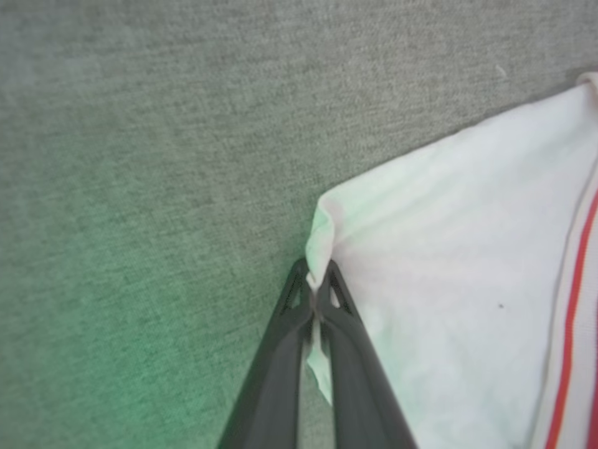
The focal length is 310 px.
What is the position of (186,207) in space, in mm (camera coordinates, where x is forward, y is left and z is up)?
(82, 29, 4)

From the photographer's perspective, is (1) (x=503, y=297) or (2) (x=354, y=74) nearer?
(2) (x=354, y=74)

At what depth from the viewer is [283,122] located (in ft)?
0.26

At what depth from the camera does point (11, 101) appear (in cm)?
7.0

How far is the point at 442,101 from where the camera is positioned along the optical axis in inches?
3.30

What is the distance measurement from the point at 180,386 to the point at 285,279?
0.05 meters

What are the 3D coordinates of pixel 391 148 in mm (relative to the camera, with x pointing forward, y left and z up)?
(85, -26, 22)

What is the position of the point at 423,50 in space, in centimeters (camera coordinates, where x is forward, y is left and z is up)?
(8.0, -3.4, 4.8)

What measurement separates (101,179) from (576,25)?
0.14m

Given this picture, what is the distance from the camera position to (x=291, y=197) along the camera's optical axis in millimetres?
85

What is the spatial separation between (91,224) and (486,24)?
12.0cm

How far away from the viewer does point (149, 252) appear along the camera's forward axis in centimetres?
8.3

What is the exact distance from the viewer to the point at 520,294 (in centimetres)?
10.9

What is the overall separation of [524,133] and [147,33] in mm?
110

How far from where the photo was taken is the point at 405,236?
9.5 cm

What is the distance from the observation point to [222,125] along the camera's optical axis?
77 mm

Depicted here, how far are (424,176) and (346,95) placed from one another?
0.03 metres

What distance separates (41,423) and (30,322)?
3.3cm

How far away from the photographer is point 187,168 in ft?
0.26

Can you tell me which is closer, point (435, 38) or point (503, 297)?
point (435, 38)
